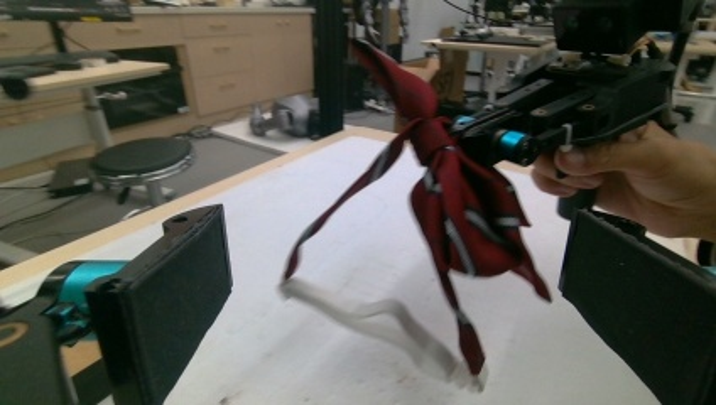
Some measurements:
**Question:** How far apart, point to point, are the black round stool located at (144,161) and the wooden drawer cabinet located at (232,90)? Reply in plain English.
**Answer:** Estimated: 1990 mm.

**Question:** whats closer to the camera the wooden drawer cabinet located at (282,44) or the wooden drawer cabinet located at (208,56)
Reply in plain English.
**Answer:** Closer: the wooden drawer cabinet located at (208,56)

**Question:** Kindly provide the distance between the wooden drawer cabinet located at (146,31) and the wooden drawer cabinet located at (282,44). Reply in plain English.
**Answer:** Around 1188 mm.

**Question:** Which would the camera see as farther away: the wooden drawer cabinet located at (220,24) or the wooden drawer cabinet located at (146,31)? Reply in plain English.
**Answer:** The wooden drawer cabinet located at (220,24), it's more distant.

